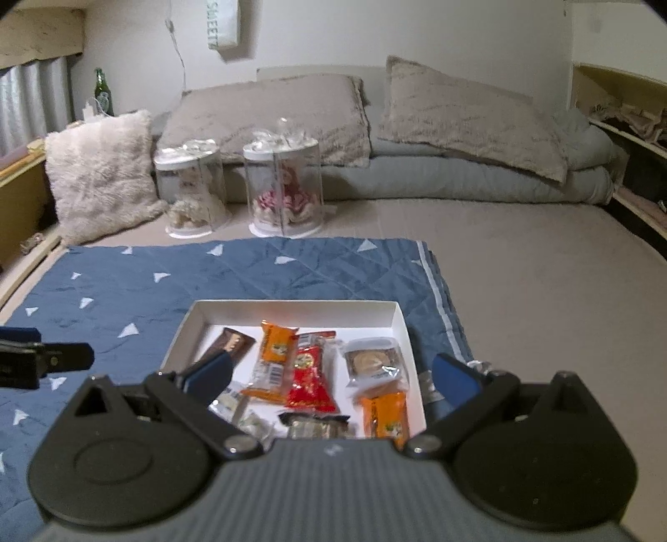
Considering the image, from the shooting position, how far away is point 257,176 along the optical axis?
0.743 metres

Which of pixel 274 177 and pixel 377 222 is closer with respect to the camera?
pixel 274 177

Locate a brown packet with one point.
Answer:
[231, 343]

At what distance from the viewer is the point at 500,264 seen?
0.630 meters

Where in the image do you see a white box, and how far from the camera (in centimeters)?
(292, 306), 46.4 centimeters

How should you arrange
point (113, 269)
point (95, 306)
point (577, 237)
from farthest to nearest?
point (577, 237)
point (113, 269)
point (95, 306)

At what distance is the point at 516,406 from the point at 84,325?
667 mm

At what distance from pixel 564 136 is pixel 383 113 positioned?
0.746 meters

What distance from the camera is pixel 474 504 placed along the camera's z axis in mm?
39

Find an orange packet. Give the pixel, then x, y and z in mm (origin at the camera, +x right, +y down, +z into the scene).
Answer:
[273,354], at (-79, 93, 393)

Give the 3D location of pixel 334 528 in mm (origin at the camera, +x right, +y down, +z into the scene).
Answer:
(0, 37, 36)

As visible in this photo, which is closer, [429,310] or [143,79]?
[429,310]

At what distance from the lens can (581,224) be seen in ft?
2.626

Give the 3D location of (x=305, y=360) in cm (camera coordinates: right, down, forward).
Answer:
(-3.7, 9.9, 39.0)

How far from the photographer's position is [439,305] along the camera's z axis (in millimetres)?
511

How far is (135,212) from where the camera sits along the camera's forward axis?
2.564ft

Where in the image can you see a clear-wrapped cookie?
(373, 360)

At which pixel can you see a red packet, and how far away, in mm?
[309,377], 369 mm

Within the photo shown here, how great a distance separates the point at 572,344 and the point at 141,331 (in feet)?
2.516

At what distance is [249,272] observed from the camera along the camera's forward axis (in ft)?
1.931

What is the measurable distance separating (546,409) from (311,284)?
0.513 m

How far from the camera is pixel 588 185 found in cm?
85.2
